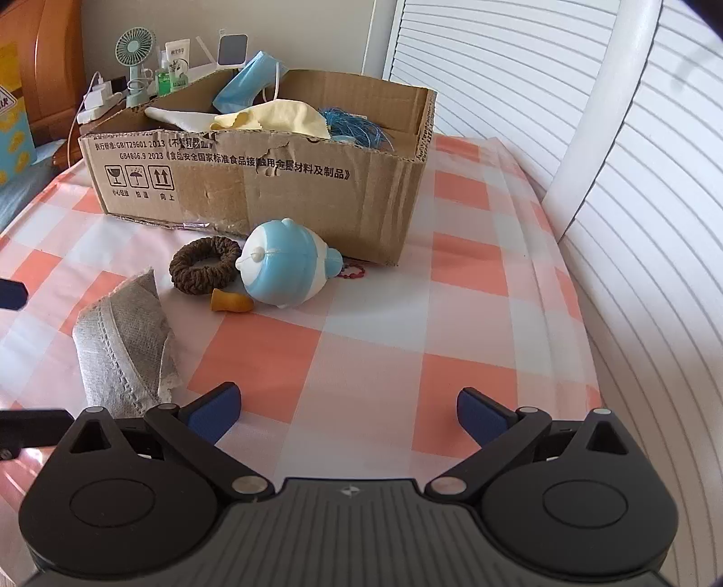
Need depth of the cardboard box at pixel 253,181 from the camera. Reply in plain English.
Close to 17.5 centimeters.
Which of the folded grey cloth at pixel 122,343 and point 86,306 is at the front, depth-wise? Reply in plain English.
I'd say the folded grey cloth at pixel 122,343.
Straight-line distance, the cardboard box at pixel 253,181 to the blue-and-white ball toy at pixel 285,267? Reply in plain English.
roughly 6.1 centimeters
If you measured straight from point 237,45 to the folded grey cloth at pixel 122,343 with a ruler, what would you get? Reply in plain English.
Looks like 70.3 centimeters.
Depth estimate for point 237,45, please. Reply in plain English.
Its depth is about 51.9 centimeters.
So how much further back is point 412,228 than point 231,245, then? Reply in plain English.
5.1 centimeters, approximately.
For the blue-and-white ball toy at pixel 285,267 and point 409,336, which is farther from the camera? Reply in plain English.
Point 409,336, it's more distant.
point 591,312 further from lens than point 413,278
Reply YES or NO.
YES
